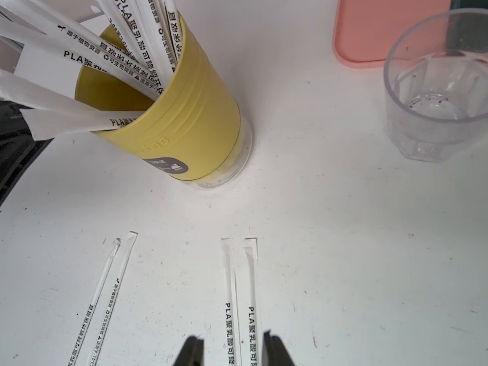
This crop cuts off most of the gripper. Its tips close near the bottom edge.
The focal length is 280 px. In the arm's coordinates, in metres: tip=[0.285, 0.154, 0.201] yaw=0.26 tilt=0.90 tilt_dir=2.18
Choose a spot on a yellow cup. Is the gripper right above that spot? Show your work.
Yellow cup: at (190, 135)
Going straight down, the gripper lands at: (314, 322)
Offset right in the picture ≈ -0.073 m
Offset up in the picture ≈ 0.139 m
Picture right, in the arm's axes = (cos(yaw), sin(yaw)) = (cos(0.26), sin(0.26)) = (0.966, 0.257)
Picture up, in the arm's axes = (-sin(yaw), cos(yaw)) = (-0.257, 0.966)
Move = offset right × picture right + offset up × picture up = -0.073 × (0.966, 0.257) + 0.139 × (-0.257, 0.966) = (-0.106, 0.116) m
New position = tip + move = (0.285, 0.154) + (-0.106, 0.116) = (0.179, 0.270) m
Length of the move = √((-0.106)² + 0.116²) = 0.157 m
Lined up (within 0.02 m)? 0.157 ≥ 0.02, so no
